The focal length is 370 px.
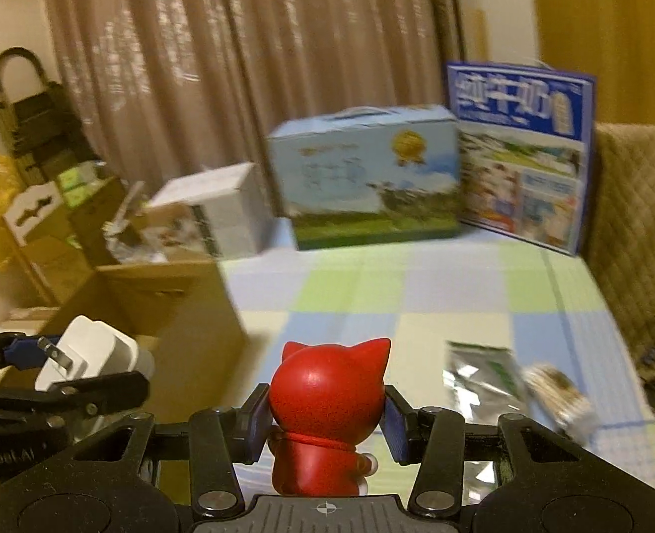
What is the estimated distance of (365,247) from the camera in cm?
60.5

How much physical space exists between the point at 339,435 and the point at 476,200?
1.816 ft

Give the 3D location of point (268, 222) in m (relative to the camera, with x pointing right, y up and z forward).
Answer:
(-0.114, 0.087, 0.716)

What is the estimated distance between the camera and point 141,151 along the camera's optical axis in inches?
63.60

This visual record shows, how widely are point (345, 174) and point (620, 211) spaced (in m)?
0.503

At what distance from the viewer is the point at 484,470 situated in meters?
0.236

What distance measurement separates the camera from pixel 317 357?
0.391ft

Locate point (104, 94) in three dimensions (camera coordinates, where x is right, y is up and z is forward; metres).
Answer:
(-1.113, 0.899, 1.478)

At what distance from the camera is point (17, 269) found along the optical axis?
1207mm

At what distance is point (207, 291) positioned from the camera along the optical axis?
37.5 cm

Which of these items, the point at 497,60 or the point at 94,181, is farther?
the point at 94,181

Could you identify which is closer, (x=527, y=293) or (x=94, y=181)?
(x=527, y=293)

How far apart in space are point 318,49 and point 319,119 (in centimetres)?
92.9

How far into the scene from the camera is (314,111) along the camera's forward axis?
140.9 cm

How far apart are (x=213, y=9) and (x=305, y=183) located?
1166 mm

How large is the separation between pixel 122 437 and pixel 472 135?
0.582m

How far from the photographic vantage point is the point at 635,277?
1.795ft

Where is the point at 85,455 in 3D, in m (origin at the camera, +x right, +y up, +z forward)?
(-0.055, -0.041, 0.063)

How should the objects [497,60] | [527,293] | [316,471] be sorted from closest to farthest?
[316,471] < [527,293] < [497,60]

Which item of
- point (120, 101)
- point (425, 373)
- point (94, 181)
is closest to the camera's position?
point (425, 373)

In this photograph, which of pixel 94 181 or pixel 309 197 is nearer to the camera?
pixel 309 197

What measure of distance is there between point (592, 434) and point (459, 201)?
1.262 ft

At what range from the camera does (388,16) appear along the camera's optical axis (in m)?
1.128
